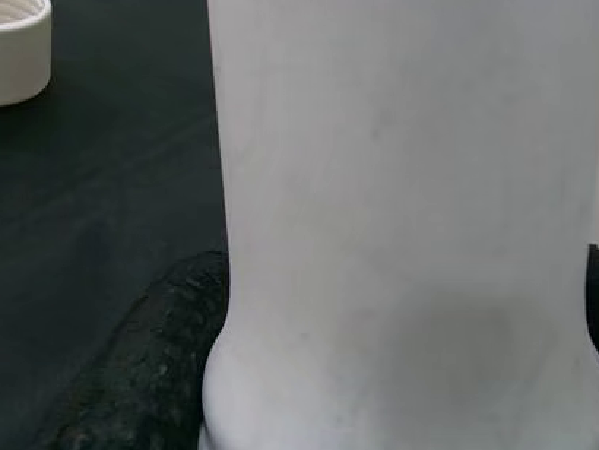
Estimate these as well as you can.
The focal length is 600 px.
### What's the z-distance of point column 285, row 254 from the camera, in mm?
60

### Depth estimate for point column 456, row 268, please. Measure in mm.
56

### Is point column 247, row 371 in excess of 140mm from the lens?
no

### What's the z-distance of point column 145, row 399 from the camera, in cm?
6.2

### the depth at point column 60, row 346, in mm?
170

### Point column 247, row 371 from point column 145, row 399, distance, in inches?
0.4

